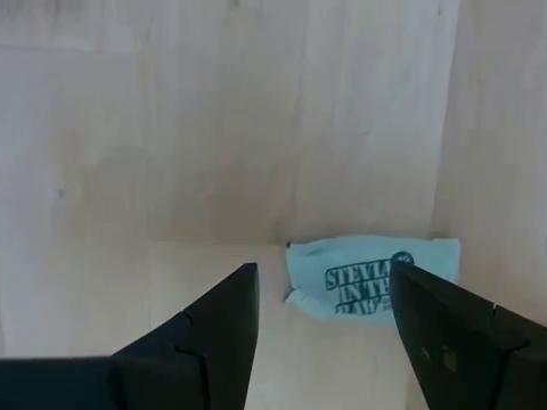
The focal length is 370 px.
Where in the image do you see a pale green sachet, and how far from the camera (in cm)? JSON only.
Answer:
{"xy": [374, 283], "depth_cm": 11.5}

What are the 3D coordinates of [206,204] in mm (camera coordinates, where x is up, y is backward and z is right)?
(0, -110, -20)

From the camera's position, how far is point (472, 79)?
10.6 cm

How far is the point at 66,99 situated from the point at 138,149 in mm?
23

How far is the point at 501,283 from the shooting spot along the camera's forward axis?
0.120m

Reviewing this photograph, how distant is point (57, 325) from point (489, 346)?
0.119 meters

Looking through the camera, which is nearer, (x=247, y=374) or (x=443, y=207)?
(x=247, y=374)

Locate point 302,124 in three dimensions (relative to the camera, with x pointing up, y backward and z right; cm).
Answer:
(2.3, -10.7, 0.8)

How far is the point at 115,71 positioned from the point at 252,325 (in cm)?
7.7

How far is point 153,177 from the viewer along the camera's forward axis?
0.108m

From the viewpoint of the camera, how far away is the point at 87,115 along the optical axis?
0.104 metres

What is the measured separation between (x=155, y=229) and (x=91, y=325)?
3.8cm

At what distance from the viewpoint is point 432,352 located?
8.0 centimetres

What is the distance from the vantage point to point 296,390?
0.408 ft

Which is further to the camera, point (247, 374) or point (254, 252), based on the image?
point (254, 252)

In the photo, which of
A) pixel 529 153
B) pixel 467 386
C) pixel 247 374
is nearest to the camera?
pixel 467 386

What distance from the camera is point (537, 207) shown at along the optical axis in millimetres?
115

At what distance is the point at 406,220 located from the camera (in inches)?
4.48
